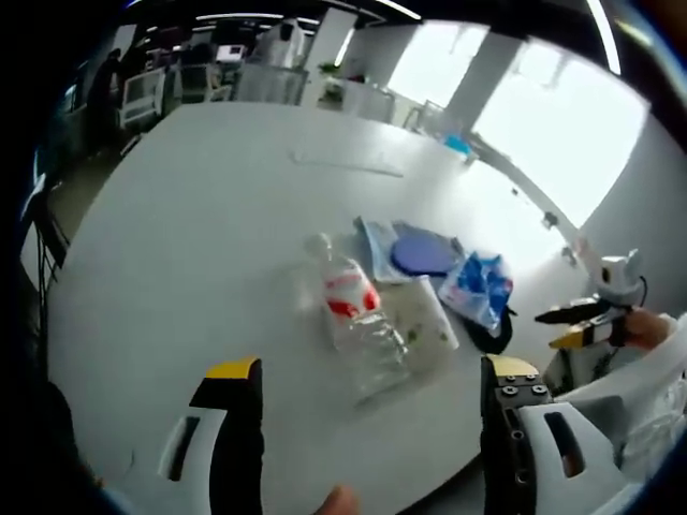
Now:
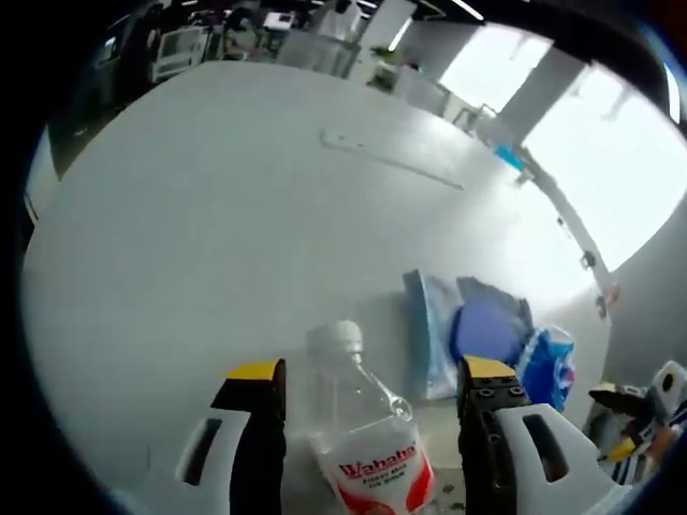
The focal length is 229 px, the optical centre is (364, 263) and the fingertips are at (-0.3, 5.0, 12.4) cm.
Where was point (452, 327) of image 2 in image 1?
[391, 250]
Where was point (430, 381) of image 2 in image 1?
[378, 275]
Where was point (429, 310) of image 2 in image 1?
[371, 238]
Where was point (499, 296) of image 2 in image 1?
[431, 235]
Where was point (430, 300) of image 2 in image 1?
[372, 234]
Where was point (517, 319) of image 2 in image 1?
[450, 249]
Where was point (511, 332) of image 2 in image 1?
[444, 256]
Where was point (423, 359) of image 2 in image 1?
[370, 264]
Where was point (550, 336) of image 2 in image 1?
[478, 255]
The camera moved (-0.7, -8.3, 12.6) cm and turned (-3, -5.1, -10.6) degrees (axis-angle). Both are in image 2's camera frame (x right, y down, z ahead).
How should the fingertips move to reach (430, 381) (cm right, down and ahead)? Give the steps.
In image 1: (378, 275)
Lens distortion: too large to triangulate
Estimated depth ≈ 14.5 cm
Right of the camera ≈ 4.8 cm
Down from the camera ≈ 8.6 cm
Offset = (right, down, depth) - fingertips = (4.8, 8.6, 14.5) - (-0.3, 5.0, 12.4) = (5.1, 3.6, 2.1) cm
Between the fingers? no
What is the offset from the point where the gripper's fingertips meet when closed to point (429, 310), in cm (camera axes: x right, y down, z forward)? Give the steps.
In image 1: (371, 238)
Lens distortion: small
Corrected for the turn = (371, 238) rotated by (3, 5.1, 10.6) degrees = (397, 229)
Parallax in y = 229 - 310 = -81 px
Pixels from centre = 229 - 263 = -34 px
Depth = (focal length * move down - pixels from centre * move ahead) / parallax = (229 * (-8.3) - (-34) * 12.6) / (-81) = (-1900.7 - (-428.4)) / (-81) = -1472.3 / (-81) = 18.2 cm
Right of the camera ≈ 5.4 cm
Down from the camera ≈ 3.9 cm
Offset = (right, down, depth) - fingertips = (5.4, 3.9, 18.2) - (-0.3, 5.0, 12.4) = (5.7, -1.1, 5.8) cm
Between the fingers? no
